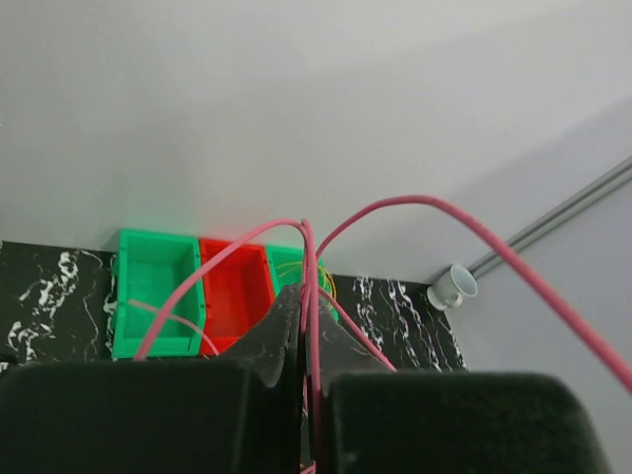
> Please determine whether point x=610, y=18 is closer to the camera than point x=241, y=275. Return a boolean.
true
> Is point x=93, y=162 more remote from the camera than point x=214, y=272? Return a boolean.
false
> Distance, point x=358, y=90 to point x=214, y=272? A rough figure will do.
0.41 meters
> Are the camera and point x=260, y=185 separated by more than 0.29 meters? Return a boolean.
true
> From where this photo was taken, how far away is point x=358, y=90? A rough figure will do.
0.51 meters
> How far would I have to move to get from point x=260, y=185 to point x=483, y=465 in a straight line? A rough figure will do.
0.59 meters
